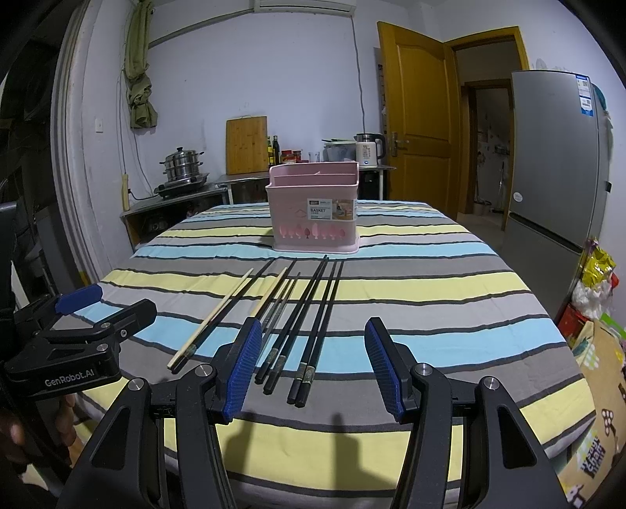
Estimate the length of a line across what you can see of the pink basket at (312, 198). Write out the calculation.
Actual span: about 13.8 cm
Opposite edges: (269, 207), (355, 207)
Span in pixels = 355 - 269 = 86 px
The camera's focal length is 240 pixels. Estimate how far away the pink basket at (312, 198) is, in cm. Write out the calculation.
Depth = focal length * actual span / span in pixels = 240 * 13.8 / 86 = 38.5 cm
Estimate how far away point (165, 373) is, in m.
0.181
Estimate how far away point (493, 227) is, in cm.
243.5
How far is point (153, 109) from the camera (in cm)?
125.5
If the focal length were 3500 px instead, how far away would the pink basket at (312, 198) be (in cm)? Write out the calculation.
Depth = focal length * actual span / span in pixels = 3500 * 13.8 / 86 = 561.6 cm
